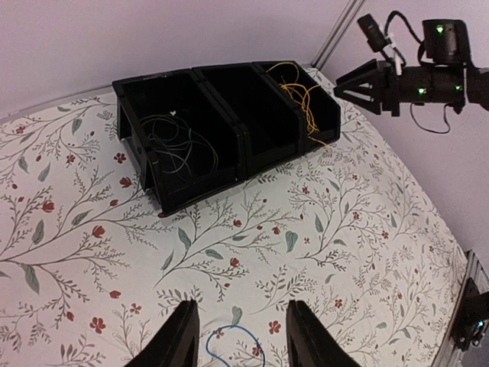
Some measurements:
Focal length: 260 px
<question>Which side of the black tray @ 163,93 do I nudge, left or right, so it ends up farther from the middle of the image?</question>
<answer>right</answer>
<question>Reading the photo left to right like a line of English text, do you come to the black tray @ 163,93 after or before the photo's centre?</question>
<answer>before</answer>
